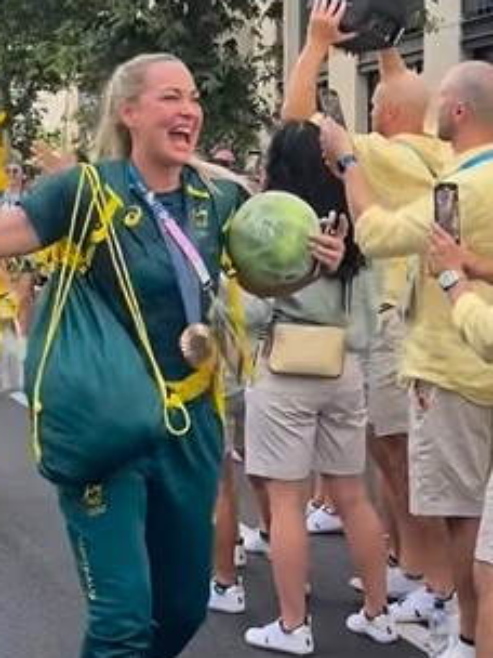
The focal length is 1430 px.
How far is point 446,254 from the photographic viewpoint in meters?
3.95

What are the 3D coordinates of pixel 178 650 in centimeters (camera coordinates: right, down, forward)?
(-19, 88, 407)

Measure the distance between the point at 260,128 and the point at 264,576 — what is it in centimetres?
1262

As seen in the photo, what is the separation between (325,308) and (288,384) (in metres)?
0.30

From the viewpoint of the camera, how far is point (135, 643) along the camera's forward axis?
3640 millimetres

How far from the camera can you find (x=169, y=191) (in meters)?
3.85

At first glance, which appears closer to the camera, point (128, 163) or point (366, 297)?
point (128, 163)

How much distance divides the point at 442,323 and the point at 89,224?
1617 millimetres

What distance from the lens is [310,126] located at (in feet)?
16.5

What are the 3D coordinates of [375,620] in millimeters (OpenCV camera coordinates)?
(478, 1071, 5400)

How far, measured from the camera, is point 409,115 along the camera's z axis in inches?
219

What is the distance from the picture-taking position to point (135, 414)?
11.7ft

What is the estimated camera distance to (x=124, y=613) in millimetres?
3603

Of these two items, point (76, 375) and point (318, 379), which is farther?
point (318, 379)

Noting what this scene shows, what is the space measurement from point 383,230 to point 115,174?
1.01 m

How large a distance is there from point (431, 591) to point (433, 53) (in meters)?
21.3

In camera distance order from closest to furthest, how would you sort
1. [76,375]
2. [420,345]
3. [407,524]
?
[76,375]
[420,345]
[407,524]

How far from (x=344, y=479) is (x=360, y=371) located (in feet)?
1.37

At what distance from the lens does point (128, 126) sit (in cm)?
385

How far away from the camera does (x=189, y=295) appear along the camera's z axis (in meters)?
3.72

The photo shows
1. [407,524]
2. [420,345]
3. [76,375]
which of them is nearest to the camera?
[76,375]

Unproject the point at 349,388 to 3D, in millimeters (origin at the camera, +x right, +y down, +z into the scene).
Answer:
(379, 218, 5310)

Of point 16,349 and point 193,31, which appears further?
point 193,31
